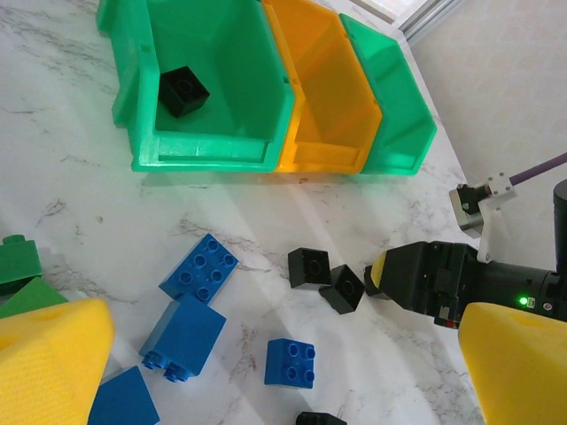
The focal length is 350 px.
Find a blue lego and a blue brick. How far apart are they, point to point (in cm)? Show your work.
Blue lego: at (207, 266), depth: about 24.4 cm
Blue brick: at (290, 359), depth: about 25.3 cm
Gap across the image: about 9.1 cm
Depth gap = 25.3 - 24.4 = 0.9 cm
Total distance = sqrt(gap across the image^2 + depth gap^2) = sqrt(9.1^2 + 0.9^2) = 9.1 cm
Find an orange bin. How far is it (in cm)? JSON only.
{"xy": [337, 115], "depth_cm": 39.0}
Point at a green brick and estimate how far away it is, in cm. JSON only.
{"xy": [36, 296], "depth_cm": 17.0}
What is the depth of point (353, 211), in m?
0.398
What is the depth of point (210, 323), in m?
0.216
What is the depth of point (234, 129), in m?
0.329
